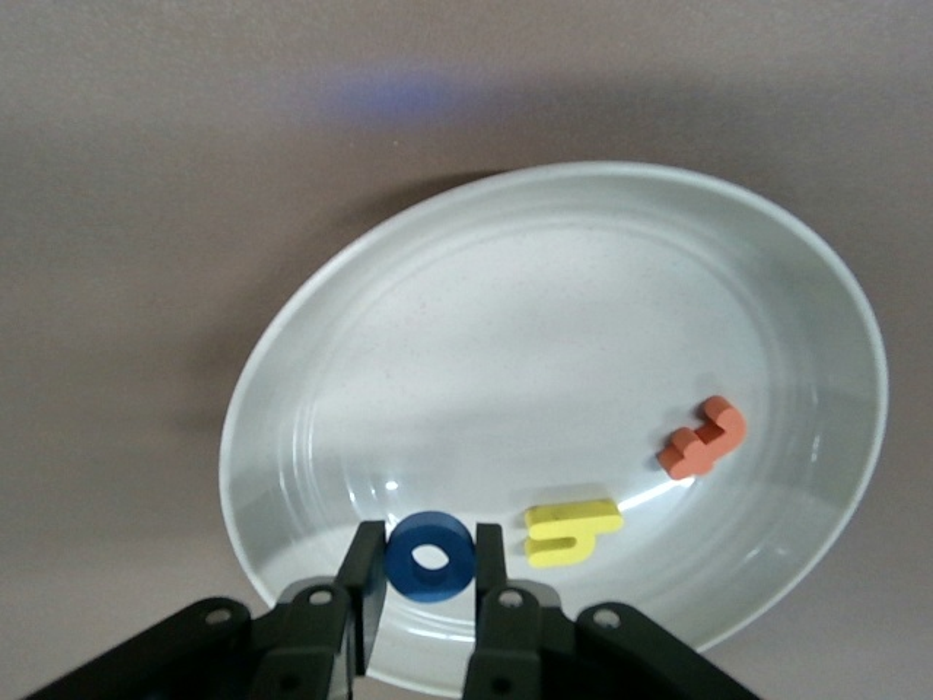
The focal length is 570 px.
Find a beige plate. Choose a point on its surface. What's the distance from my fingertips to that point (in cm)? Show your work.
Where the fingertips would meet: pixel (432, 557), depth ≈ 16.4 cm
Beige plate: pixel (585, 293), depth ≈ 16.3 cm
Forward = object depth - fingertip depth = 16.3 - 16.4 = -0.1 cm
Right of the fingertips ≈ 4.4 cm
Down from the fingertips ≈ -7.7 cm
Distance = sqrt(forward^2 + right^2 + down^2) = sqrt((-0.1)^2 + 4.4^2 + (-7.7)^2) = 8.9 cm
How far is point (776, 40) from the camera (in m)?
0.140
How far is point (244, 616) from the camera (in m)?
0.112
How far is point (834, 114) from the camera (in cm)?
15.0
